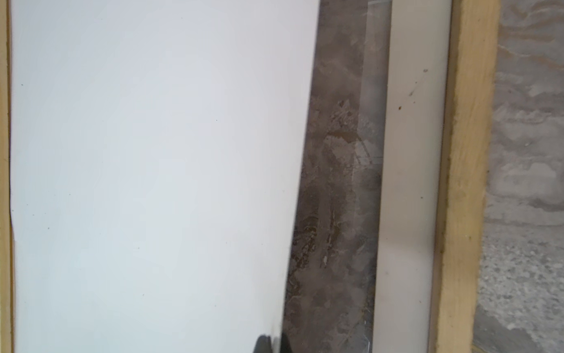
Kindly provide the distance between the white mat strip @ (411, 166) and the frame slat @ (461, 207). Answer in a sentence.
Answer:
The vector from the white mat strip @ (411, 166) to the frame slat @ (461, 207) has a length of 29 millimetres.
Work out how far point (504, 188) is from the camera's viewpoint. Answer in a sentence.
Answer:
From the lens, point (504, 188) is about 133 millimetres away.
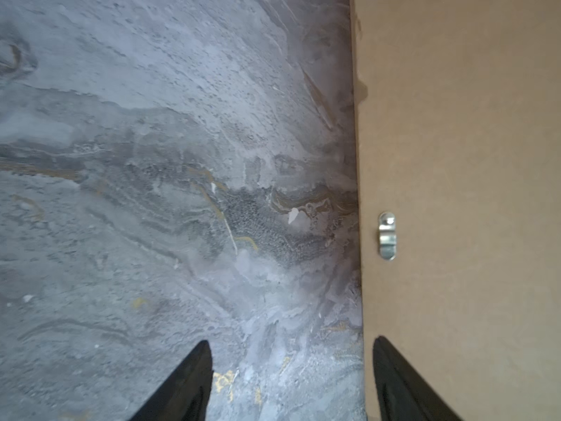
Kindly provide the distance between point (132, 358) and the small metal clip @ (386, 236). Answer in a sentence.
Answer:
The vector from point (132, 358) to the small metal clip @ (386, 236) has a length of 161 millimetres.
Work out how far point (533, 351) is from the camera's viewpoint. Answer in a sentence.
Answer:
From the lens, point (533, 351) is about 106 millimetres away.
